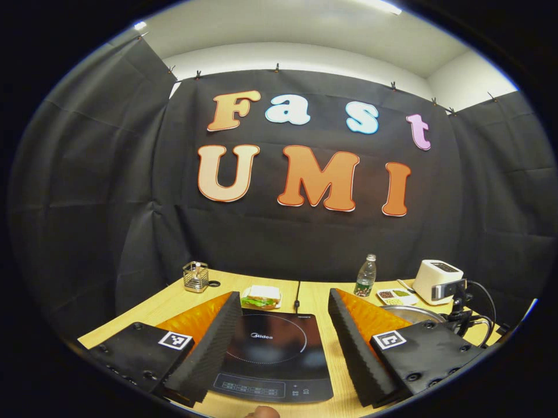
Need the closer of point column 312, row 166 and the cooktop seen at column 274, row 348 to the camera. the cooktop seen at column 274, row 348
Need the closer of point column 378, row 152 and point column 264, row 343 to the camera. point column 264, row 343
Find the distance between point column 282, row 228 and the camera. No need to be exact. 0.89 metres
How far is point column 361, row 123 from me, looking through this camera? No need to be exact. 0.81 metres
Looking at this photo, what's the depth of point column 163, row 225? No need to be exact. 0.85 metres
